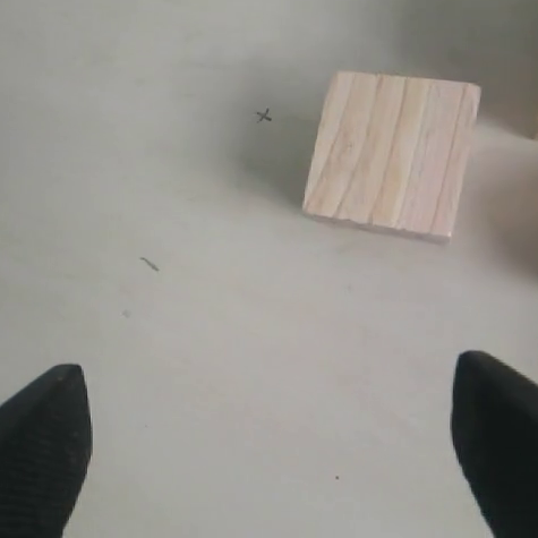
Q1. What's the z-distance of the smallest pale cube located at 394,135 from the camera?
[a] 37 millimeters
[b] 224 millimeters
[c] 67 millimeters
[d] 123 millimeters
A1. [b] 224 millimeters

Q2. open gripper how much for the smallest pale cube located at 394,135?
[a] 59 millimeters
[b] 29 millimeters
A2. [a] 59 millimeters

